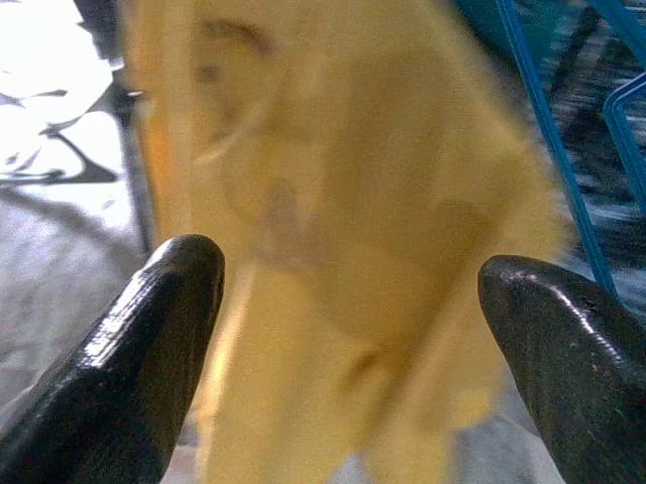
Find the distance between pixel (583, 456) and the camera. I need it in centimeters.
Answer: around 6.4 centimeters
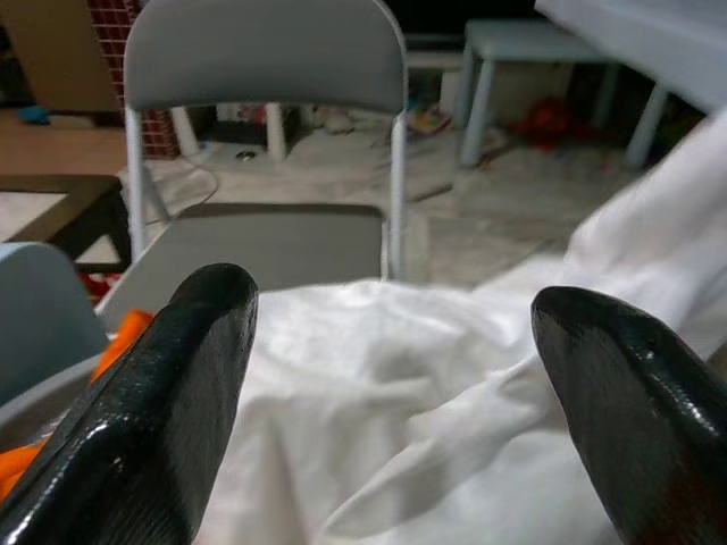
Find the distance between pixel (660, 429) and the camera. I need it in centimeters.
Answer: around 6.2 centimeters
